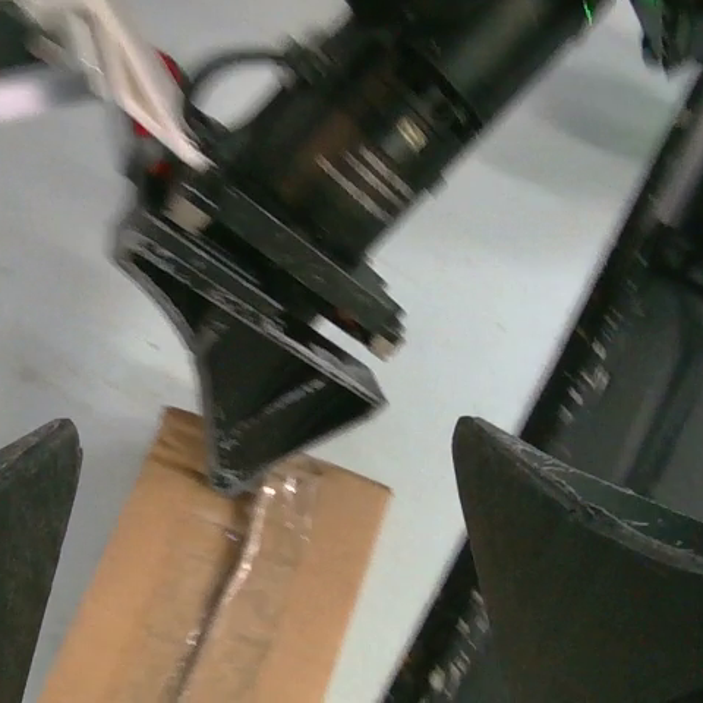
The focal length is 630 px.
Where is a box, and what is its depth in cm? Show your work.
Location: (221, 596)
Edges: (104, 553), (342, 641)
Apparent size = √((342 − 104)² + (641 − 553)²) = 254 px
Actual size ≈ 9.6 cm
Distance from the camera = focal length × actual size / apparent size = 630 × 9.6 / 254 = 23.8 cm
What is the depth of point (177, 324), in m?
0.192
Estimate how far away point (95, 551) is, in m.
0.355
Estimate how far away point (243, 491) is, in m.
0.244
